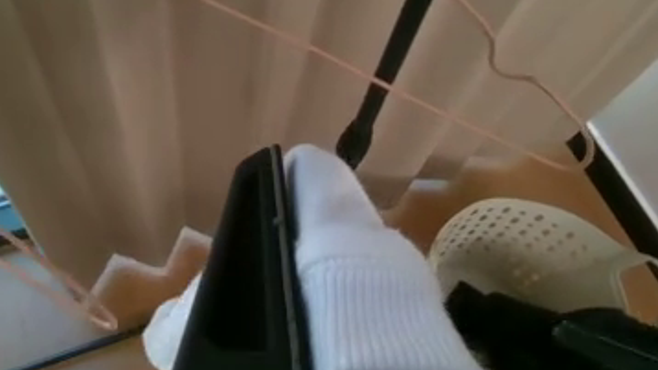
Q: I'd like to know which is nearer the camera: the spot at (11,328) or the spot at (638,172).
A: the spot at (11,328)
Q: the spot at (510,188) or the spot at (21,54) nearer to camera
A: the spot at (21,54)
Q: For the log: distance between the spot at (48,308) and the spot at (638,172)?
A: around 1.50 meters
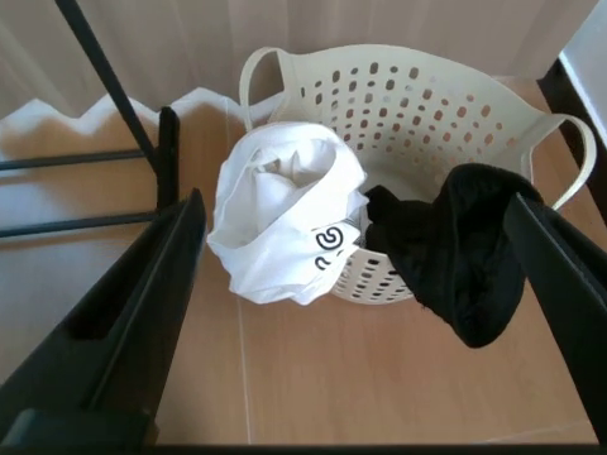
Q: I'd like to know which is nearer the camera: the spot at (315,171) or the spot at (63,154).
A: the spot at (315,171)
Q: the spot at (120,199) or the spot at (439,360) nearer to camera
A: the spot at (439,360)
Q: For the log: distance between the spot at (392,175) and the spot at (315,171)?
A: around 0.43 meters
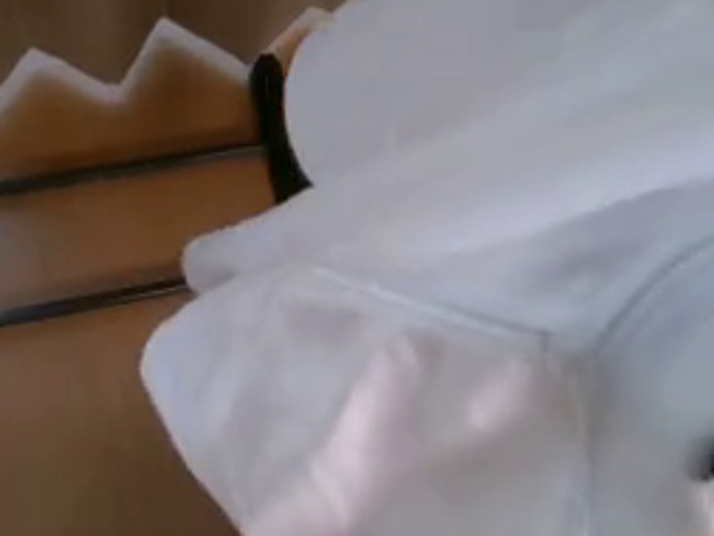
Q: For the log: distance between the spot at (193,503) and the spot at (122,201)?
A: around 0.40 meters
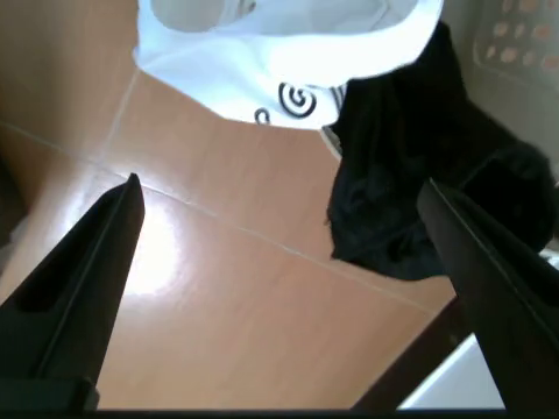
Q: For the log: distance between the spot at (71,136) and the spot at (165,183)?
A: around 0.17 meters
